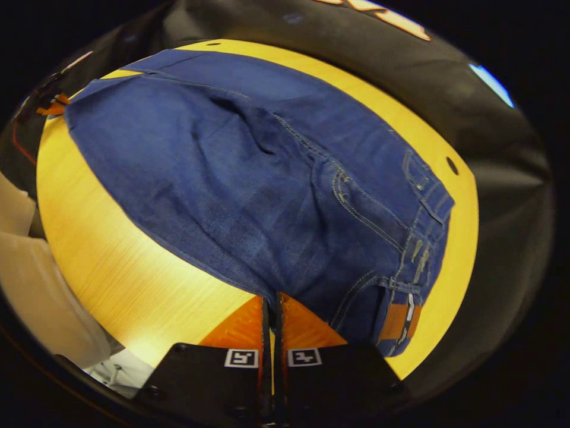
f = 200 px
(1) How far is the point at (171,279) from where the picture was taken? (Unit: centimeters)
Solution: Somewhere near 14.2 centimeters.
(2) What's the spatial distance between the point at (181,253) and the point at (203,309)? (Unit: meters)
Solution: I get 0.061 meters.
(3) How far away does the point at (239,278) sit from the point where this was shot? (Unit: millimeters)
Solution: That's 144 millimeters.
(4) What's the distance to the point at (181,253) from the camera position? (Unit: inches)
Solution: Approximately 5.8 inches.
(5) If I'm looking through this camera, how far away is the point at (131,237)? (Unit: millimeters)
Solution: About 144 millimeters.
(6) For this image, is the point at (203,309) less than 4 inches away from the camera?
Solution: Nope.
